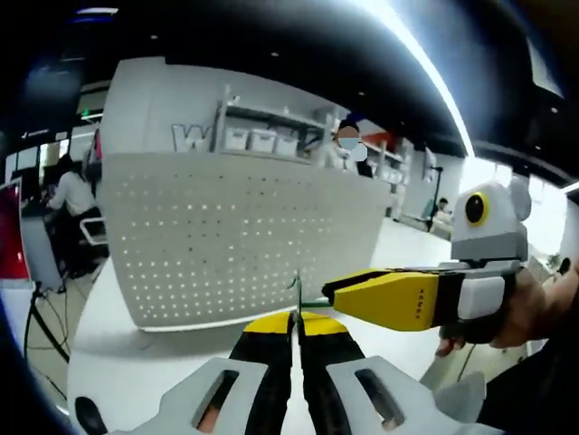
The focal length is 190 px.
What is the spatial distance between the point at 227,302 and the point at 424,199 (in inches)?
208.70

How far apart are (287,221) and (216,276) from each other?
181 millimetres

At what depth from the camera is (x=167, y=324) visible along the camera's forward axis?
12.43 inches

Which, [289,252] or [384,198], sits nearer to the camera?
[289,252]

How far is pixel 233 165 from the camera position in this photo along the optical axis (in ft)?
0.992

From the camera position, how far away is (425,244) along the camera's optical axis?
49.16 inches

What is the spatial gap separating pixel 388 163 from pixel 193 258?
4.589m

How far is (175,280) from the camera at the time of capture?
30.3 cm

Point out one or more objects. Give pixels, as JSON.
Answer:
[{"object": "green hook", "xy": [300, 303]}, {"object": "white table", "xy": [109, 362]}]

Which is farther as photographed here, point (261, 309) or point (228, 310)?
point (261, 309)

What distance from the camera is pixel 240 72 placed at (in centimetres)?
220.6

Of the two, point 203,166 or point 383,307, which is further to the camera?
point 203,166

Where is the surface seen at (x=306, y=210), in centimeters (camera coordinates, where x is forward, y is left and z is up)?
(40.9, -2.8, 2.4)

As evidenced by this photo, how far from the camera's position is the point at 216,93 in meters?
2.169

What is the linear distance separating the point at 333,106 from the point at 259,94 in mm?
1197

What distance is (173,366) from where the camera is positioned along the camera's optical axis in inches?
9.32

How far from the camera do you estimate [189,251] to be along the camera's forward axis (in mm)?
305

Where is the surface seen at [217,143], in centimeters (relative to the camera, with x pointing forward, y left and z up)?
(186.7, 82.1, 85.1)
